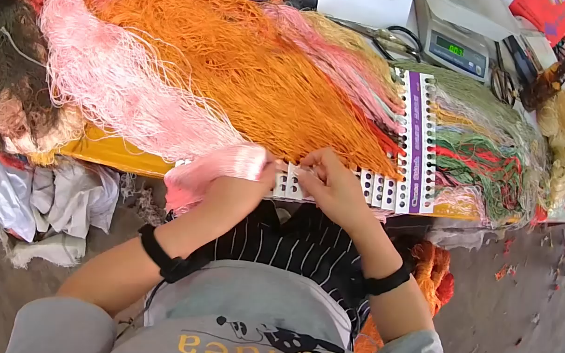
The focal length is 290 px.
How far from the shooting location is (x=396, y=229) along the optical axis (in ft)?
3.376

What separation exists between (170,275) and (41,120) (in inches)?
14.17

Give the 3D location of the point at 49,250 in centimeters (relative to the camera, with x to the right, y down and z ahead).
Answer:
(-86.7, 32.7, 81.3)

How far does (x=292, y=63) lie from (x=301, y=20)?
0.396ft

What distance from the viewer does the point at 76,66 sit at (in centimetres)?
38.1

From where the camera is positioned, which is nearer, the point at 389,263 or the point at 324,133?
the point at 389,263

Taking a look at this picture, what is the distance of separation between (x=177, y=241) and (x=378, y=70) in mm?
412

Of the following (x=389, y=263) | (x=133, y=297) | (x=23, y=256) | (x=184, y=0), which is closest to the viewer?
(x=133, y=297)

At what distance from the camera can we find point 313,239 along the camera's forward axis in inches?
21.90

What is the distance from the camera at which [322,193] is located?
0.384 m

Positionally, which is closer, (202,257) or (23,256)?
(202,257)

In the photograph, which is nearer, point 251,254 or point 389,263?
point 389,263

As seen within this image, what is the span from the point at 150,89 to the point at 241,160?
0.226 m

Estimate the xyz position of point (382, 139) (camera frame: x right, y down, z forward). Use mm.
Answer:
(164, -56, 446)

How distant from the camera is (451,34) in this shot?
52.0 cm

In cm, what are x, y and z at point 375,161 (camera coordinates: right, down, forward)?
(15.0, -2.1, 44.2)

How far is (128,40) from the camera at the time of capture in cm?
39.9

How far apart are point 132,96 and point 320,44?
1.130ft

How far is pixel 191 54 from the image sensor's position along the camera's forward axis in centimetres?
43.5

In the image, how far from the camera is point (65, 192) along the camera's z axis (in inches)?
28.21

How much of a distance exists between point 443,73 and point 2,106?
83.8cm

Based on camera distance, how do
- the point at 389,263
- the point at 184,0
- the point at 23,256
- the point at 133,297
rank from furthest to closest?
the point at 23,256, the point at 184,0, the point at 389,263, the point at 133,297

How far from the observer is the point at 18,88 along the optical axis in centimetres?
31.6
